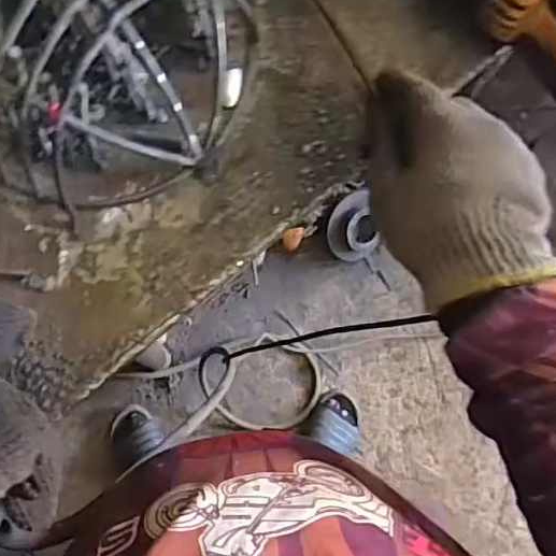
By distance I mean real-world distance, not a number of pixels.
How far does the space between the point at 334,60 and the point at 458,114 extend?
0.373ft

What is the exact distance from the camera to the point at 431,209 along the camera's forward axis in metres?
0.381

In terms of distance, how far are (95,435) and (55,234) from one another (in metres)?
0.901

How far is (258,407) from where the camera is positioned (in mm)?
1291

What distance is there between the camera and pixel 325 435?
124.9 cm

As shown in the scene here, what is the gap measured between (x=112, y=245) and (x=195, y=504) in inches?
7.73

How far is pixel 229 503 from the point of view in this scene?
29.8 centimetres

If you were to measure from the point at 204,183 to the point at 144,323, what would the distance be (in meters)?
0.103

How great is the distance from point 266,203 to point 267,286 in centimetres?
88.2

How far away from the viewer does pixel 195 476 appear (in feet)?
1.060

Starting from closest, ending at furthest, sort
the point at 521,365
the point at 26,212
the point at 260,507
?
the point at 260,507, the point at 521,365, the point at 26,212

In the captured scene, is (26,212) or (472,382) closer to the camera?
(472,382)

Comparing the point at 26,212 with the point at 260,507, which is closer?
the point at 260,507

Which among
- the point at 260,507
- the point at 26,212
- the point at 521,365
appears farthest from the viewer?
the point at 26,212

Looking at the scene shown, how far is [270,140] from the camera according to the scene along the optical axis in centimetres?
44.5

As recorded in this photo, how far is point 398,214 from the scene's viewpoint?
1.304 ft

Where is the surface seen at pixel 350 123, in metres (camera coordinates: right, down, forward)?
(0.045, -0.101, 0.454)

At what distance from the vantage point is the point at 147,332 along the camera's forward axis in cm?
40.8

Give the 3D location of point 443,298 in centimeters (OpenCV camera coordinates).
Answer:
(9.2, 1.4, 37.8)

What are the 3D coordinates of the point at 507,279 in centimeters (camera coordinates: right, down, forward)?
(11.9, 0.3, 35.6)

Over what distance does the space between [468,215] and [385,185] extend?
0.056 m

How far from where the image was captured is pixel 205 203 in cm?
43.0
